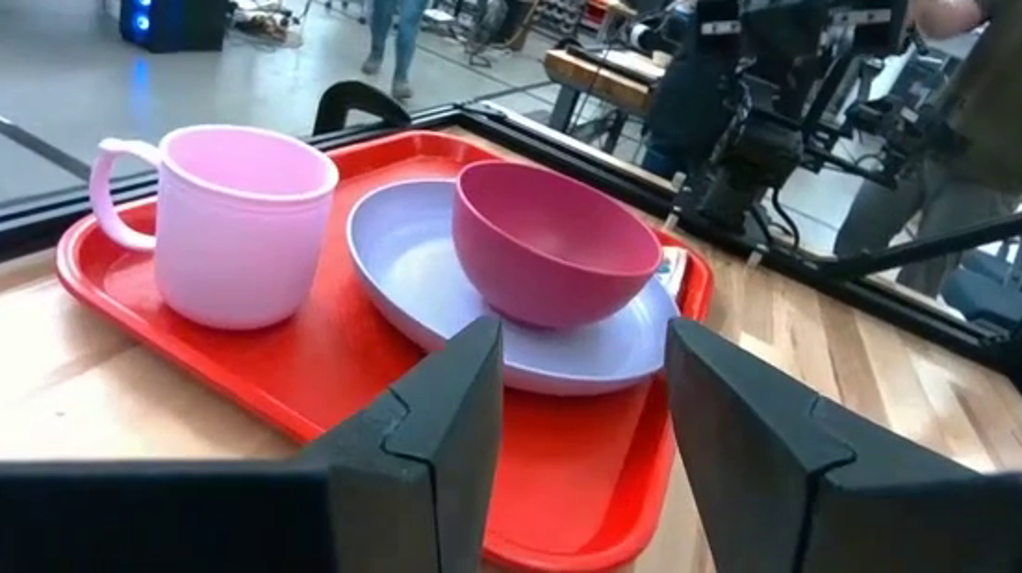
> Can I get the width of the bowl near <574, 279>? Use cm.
Approx. 12.4 cm.
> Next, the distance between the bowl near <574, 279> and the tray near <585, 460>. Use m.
Approx. 0.101 m.
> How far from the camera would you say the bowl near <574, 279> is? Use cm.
Approx. 34.8 cm.
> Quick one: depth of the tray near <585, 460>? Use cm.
Approx. 33.3 cm.
